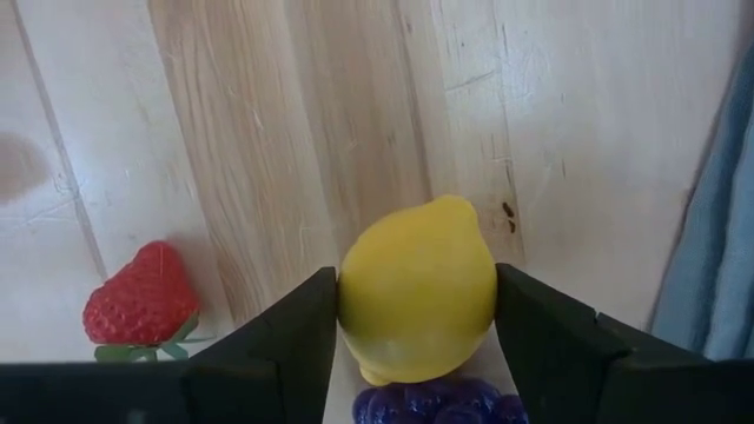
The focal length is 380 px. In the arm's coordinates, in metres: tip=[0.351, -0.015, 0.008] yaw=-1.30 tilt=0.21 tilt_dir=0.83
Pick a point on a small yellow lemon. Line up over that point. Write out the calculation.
Small yellow lemon: at (417, 289)
Going straight down, the gripper lands at: (416, 279)
Gap right in the picture: about 0.001 m
Gap up in the picture: about 0.005 m (measured parallel to the ground, though from here the point appears below the landing spot)
Picture right, in the arm's axes = (cos(yaw), sin(yaw)) = (cos(-1.30), sin(-1.30)) = (0.267, -0.964)
Picture up, in the arm's axes = (-sin(yaw), cos(yaw)) = (0.964, 0.267)
Move = gap right * picture right + gap up * picture up = 0.001 * (0.267, -0.964) + 0.005 * (0.964, 0.267) = (0.005, 0.000) m
Target = tip + move = (0.351, -0.015) + (0.005, 0.000) = (0.356, -0.015) m
Distance to move = sqrt(0.005^2 + 0.000^2) = 0.005 m
Already lined up (within 0.02 m)? 0.005 < 0.02, so yes
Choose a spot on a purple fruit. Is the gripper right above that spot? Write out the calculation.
Purple fruit: at (436, 404)
Going straight down, the gripper lands at: (416, 279)
Gap right in the picture: about 0.008 m
Gap up in the picture: about -0.040 m
Picture right, in the arm's axes = (cos(yaw), sin(yaw)) = (cos(-1.30), sin(-1.30)) = (0.267, -0.964)
Picture up, in the arm's axes = (-sin(yaw), cos(yaw)) = (0.964, 0.267)
Move = gap right * picture right + gap up * picture up = 0.008 * (0.267, -0.964) + (-0.040) * (0.964, 0.267) = (-0.036, -0.018) m
Target = tip + move = (0.351, -0.015) + (-0.036, -0.018) = (0.315, -0.033) m
Distance to move = sqrt((-0.036)^2 + (-0.018)^2) = 0.040 m
Lined up (within 0.02 m)? 0.040 >= 0.02, so no
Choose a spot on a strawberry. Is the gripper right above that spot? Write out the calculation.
Strawberry: at (140, 299)
Going straight down, the gripper lands at: (416, 279)
Gap right in the picture: about -0.081 m
Gap up in the picture: about -0.008 m
Picture right, in the arm's axes = (cos(yaw), sin(yaw)) = (cos(-1.30), sin(-1.30)) = (0.267, -0.964)
Picture up, in the arm's axes = (-sin(yaw), cos(yaw)) = (0.964, 0.267)
Move = gap right * picture right + gap up * picture up = -0.081 * (0.267, -0.964) + (-0.008) * (0.964, 0.267) = (-0.029, 0.076) m
Target = tip + move = (0.351, -0.015) + (-0.029, 0.076) = (0.322, 0.061) m
Distance to move = sqrt((-0.029)^2 + 0.076^2) = 0.081 m
Lined up (within 0.02 m)? 0.081 >= 0.02, so no
